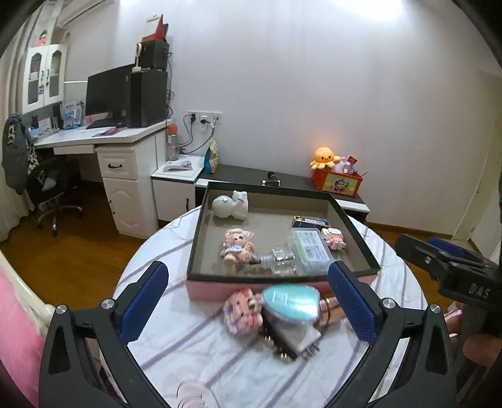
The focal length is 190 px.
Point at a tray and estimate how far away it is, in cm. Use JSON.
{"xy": [272, 206], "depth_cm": 42.4}
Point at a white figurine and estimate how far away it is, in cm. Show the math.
Pixel: (225, 206)
Edges: (212, 202), (248, 206)
Apparent size = √((248 − 212)² + (206 − 202)²) = 36 px
Real size ≈ 6.7 cm
Depth = focal length × real size / apparent size = 190 × 6.7 / 36 = 35.4 cm
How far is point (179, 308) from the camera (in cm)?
21.3
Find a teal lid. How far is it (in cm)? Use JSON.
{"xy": [295, 303], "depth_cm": 18.8}
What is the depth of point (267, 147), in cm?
134.4
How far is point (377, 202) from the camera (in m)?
1.492
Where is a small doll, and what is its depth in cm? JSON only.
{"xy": [243, 318], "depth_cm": 18.5}
